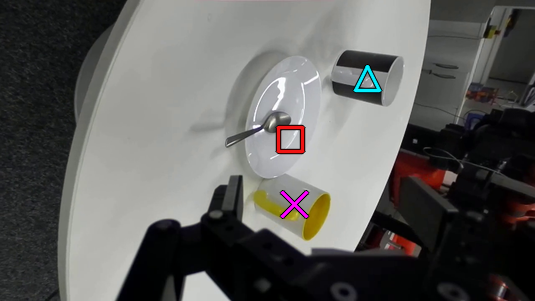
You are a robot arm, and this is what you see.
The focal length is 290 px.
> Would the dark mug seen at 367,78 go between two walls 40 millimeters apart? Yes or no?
No
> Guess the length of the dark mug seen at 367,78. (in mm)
131 millimeters
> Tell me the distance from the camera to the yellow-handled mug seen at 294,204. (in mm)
424 millimeters
